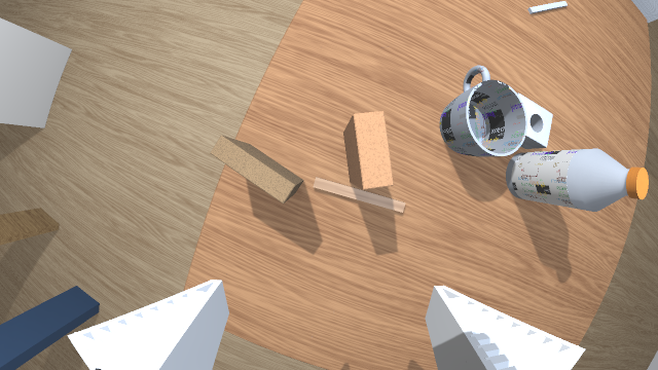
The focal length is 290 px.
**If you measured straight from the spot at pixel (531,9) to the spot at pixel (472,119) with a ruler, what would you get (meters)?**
0.250 m

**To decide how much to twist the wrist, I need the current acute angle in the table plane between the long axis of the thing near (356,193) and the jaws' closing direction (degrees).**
15 deg

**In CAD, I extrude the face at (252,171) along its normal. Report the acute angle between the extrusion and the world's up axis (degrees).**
0 deg

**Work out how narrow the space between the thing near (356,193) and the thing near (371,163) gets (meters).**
0.005 m

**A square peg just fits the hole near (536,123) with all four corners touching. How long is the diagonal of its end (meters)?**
0.025 m

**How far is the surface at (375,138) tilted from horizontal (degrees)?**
0 deg

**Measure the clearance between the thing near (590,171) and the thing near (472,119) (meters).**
0.046 m

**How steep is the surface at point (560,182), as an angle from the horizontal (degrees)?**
90 deg

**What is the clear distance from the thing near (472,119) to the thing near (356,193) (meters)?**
0.094 m

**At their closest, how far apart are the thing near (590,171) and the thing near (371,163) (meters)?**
0.202 m

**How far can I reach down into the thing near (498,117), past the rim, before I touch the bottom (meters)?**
0.085 m

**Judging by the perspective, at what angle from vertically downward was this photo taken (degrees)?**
3 deg

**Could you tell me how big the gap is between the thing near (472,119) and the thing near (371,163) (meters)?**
0.097 m

